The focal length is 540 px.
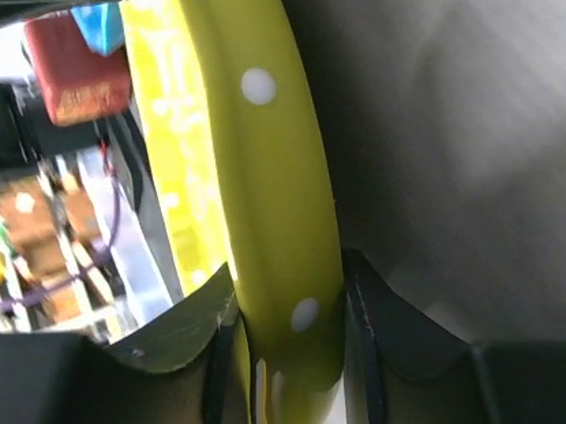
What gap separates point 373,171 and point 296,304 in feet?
0.159

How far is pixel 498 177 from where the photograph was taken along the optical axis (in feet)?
0.318

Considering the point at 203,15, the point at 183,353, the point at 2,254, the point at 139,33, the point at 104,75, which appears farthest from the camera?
the point at 2,254

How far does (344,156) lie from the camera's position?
14.5 centimetres

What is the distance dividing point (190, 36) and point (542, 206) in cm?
6.8

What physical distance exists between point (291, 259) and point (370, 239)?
0.052 m

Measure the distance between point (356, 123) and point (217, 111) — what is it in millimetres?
53

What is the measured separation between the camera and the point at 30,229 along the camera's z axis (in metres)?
3.418

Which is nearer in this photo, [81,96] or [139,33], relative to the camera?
[139,33]

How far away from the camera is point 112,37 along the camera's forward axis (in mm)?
275

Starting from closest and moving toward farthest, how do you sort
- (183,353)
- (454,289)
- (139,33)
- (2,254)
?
(183,353), (454,289), (139,33), (2,254)

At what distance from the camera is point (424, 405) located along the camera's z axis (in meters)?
0.048

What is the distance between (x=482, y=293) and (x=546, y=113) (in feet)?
0.143

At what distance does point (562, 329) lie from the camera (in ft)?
0.311

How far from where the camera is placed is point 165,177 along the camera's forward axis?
226 mm

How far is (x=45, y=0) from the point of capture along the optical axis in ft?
0.543

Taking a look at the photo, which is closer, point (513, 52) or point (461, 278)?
point (513, 52)

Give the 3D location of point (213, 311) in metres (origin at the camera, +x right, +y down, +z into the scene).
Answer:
(-0.012, 0.017, 0.095)

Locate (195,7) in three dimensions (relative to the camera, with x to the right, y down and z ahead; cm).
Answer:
(-1.6, -3.7, 9.7)

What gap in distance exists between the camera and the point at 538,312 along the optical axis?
0.099 meters

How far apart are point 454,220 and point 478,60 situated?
0.035m

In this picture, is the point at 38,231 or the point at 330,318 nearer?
the point at 330,318

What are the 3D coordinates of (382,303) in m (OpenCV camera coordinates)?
(0.019, 0.017, 0.099)
